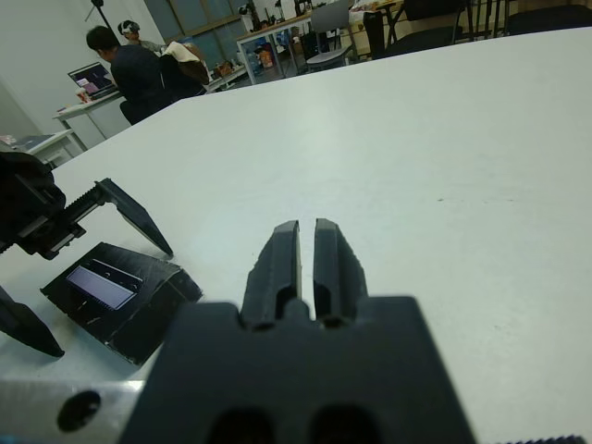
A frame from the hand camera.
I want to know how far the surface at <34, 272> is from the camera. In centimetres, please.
29.2cm.

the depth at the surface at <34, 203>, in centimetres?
19.0cm.

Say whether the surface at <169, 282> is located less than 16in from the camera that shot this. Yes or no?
Yes.

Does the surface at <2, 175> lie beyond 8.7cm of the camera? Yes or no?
Yes.

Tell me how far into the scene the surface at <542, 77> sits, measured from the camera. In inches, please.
11.1in.

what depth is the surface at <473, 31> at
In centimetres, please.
235.0cm.

